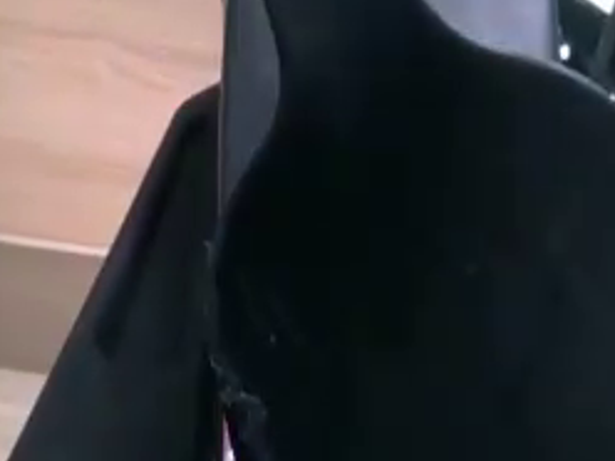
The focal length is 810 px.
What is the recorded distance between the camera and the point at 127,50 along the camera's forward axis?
682mm

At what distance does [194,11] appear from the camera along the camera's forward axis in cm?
66.8

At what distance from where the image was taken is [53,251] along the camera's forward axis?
74.2cm

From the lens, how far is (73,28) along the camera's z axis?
673mm

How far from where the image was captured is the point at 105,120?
2.320 feet

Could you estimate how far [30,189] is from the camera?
733mm

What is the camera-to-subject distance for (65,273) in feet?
2.456

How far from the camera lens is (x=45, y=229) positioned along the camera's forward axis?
74.9 cm

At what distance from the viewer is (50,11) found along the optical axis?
66.7 cm
